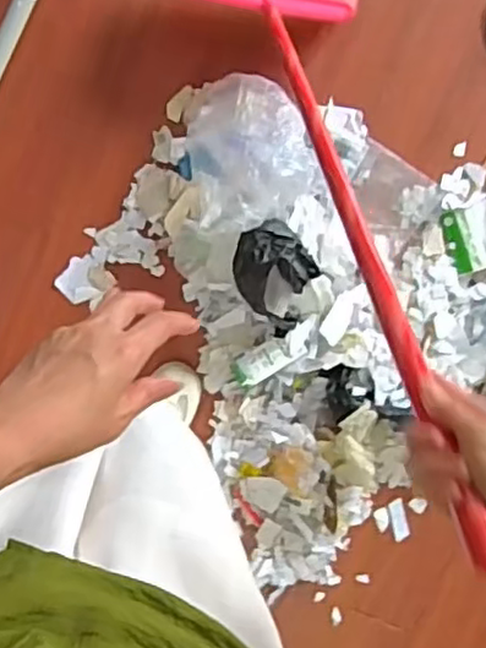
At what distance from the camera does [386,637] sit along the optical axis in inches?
54.35

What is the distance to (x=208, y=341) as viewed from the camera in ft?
4.245

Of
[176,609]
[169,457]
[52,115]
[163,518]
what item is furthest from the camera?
[52,115]

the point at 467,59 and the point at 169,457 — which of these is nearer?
the point at 169,457

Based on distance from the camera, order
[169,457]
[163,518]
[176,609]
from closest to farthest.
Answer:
[176,609] → [163,518] → [169,457]

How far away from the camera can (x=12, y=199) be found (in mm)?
1227

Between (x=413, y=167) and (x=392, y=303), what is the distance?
77.7 centimetres

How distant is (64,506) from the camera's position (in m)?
0.632

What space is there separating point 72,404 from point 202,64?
999mm

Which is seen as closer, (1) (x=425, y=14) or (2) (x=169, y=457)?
(2) (x=169, y=457)

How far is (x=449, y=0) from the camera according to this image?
126.4cm

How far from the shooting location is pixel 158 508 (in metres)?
0.687

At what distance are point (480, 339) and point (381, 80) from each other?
1.575 ft

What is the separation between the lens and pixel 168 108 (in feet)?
4.062

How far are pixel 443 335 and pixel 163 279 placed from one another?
1.628ft

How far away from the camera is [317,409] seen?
1.277m

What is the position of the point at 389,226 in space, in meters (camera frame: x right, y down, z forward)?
(0.253, -0.169, 1.304)

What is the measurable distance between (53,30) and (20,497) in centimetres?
86.2

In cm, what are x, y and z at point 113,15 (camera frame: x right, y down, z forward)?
(-21.0, -50.0, 120.7)

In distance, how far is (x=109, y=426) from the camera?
1.447ft

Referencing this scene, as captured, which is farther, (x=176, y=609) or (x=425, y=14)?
(x=425, y=14)

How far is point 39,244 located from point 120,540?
2.444ft

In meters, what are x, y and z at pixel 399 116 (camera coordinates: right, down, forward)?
(0.269, -0.355, 1.295)
